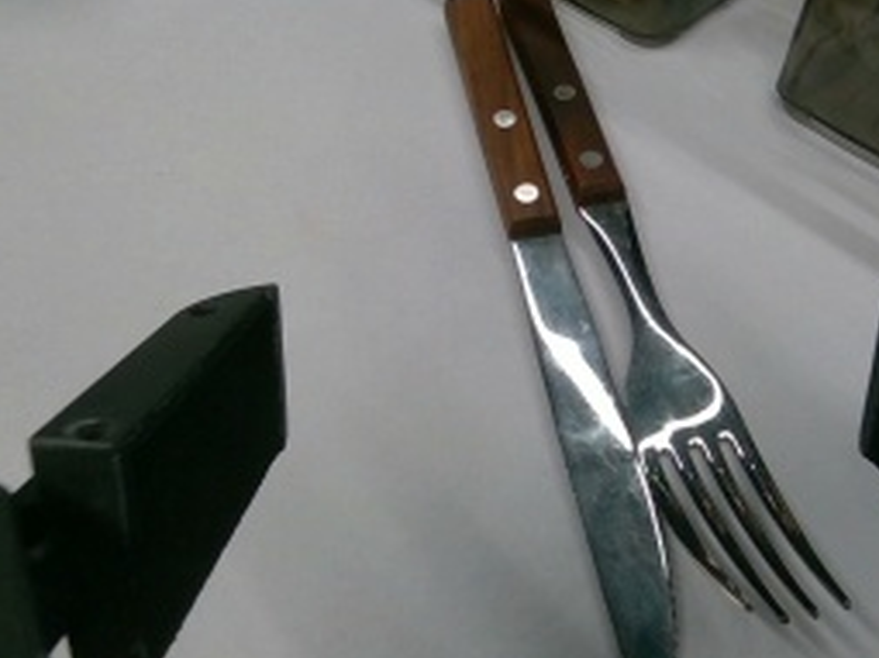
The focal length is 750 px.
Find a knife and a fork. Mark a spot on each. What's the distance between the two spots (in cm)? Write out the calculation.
Knife: at (608, 484), depth: about 14.6 cm
Fork: at (684, 418), depth: about 15.3 cm
Gap across the image: about 2.0 cm
Depth gap = 15.3 - 14.6 = 0.7 cm
Straight-line distance = sqrt(gap across the image^2 + depth gap^2) = sqrt(2.0^2 + 0.7^2) = 2.1 cm
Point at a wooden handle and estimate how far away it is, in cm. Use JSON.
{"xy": [491, 87], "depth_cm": 20.7}
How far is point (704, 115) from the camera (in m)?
0.210
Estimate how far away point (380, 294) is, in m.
0.178
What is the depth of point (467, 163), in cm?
20.3
